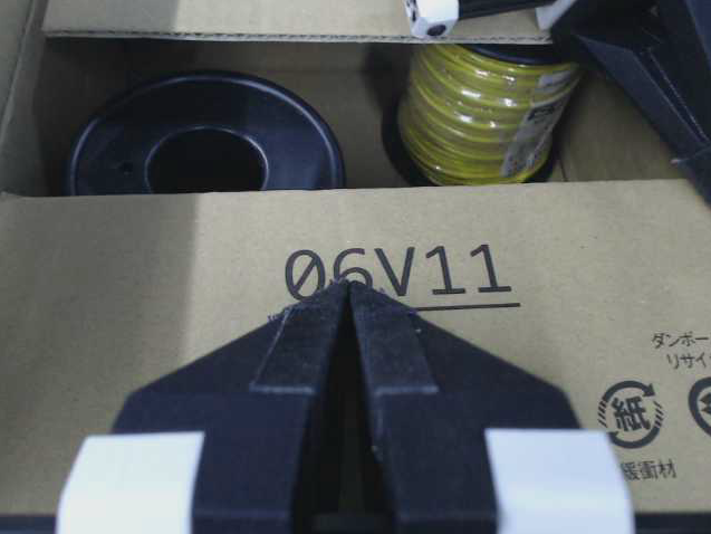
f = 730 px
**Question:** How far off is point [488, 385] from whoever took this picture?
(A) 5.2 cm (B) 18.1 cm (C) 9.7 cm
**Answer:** (C)

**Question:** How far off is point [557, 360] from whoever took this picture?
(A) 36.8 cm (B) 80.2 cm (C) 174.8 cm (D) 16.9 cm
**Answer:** (D)

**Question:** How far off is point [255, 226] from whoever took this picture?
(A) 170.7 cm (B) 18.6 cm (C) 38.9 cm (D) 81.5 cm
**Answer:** (B)

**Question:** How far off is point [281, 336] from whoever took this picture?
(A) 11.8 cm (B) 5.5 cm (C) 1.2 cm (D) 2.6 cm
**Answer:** (A)

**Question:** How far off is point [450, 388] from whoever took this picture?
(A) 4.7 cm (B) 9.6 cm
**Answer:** (B)

